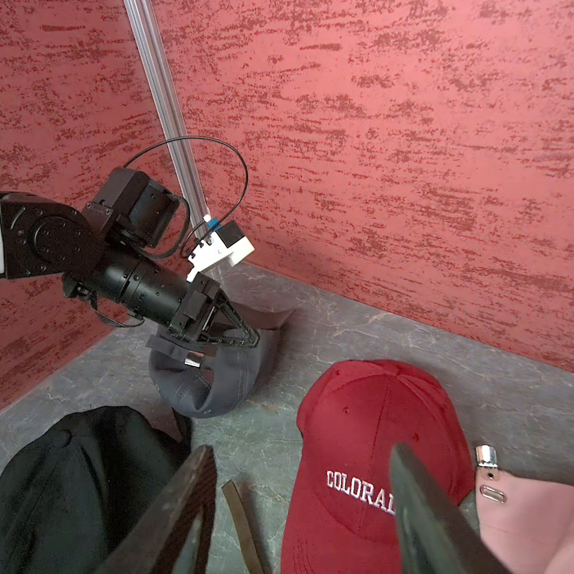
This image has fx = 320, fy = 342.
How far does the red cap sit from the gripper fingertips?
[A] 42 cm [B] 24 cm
[B]
